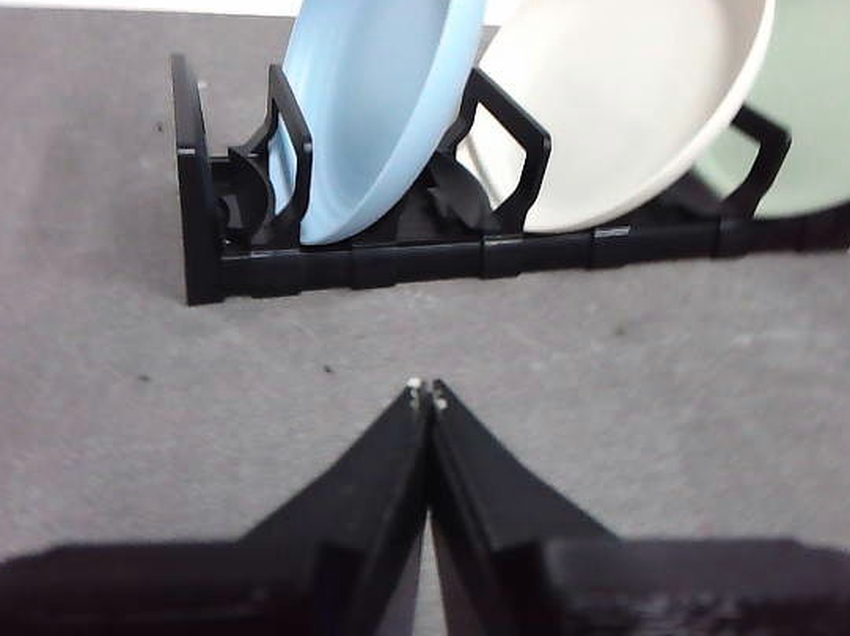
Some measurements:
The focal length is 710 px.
**fingertips—the pale sage green plate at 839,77 distance, in metres?**
The pale sage green plate is 0.436m away.

**The gripper tips — how far from the rack at 443,231, in metres?**
0.262m away.

